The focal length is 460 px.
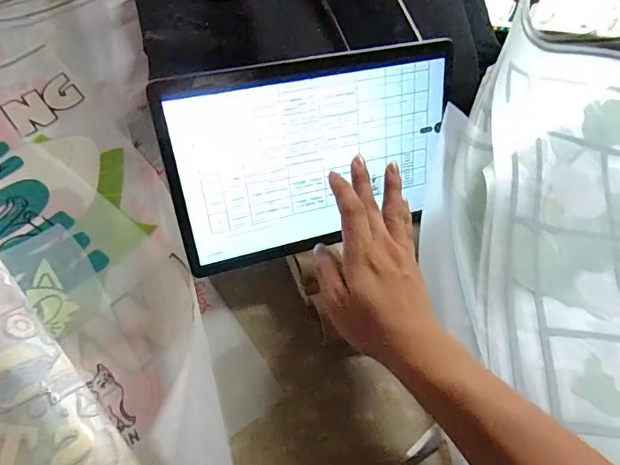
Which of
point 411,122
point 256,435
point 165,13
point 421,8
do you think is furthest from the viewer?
point 165,13

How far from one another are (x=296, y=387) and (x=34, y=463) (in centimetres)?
19.3

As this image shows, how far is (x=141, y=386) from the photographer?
1.223 feet

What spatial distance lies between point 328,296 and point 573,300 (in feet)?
0.825

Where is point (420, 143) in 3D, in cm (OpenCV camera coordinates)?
(10.0, -8.1, 41.4)

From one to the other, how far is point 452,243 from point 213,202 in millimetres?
226

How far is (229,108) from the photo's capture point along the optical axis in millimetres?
348

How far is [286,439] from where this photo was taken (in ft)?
1.203

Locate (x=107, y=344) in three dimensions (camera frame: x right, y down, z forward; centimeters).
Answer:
(-17.5, 9.7, 39.5)

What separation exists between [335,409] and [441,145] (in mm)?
250

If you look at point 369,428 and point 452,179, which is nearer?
point 369,428

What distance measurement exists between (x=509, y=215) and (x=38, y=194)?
47.6 centimetres

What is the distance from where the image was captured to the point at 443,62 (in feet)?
1.251

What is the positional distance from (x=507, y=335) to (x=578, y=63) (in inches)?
13.34

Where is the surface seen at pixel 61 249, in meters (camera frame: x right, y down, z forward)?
(-0.239, 0.016, 0.440)

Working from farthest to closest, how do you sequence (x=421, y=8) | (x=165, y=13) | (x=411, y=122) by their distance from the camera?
(x=165, y=13) → (x=421, y=8) → (x=411, y=122)

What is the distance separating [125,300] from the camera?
0.415m

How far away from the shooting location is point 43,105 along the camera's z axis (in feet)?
1.755

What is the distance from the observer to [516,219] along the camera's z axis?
0.445 metres

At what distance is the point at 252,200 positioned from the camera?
15.09 inches

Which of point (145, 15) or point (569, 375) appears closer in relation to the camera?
point (569, 375)

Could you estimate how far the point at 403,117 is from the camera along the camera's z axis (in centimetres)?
39.7
